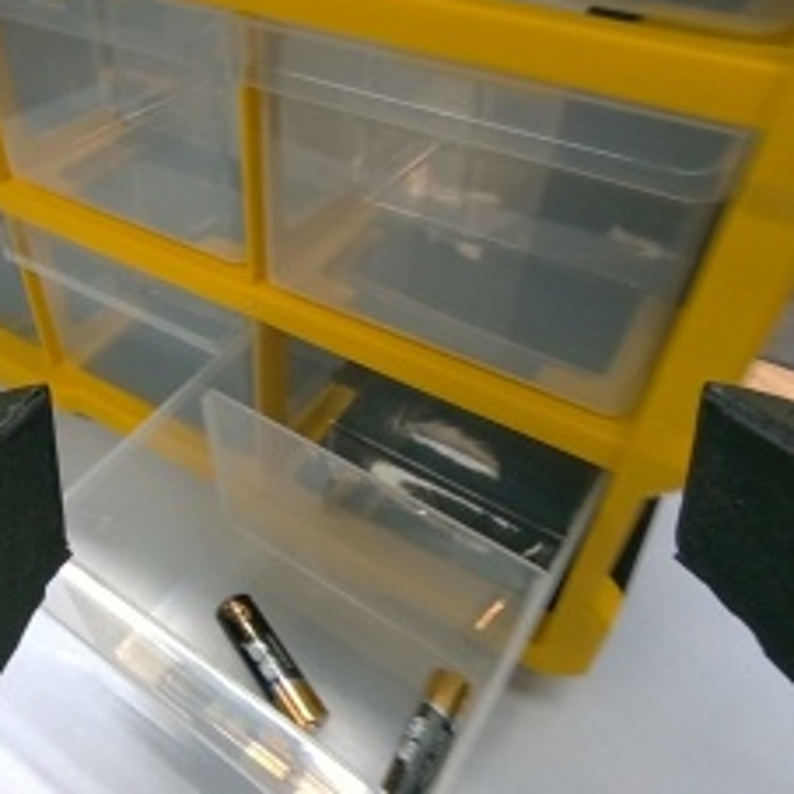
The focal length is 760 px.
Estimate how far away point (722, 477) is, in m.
0.091
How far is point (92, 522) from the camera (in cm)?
21.4
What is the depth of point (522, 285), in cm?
18.8
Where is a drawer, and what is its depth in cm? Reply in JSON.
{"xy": [494, 208], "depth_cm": 18.0}
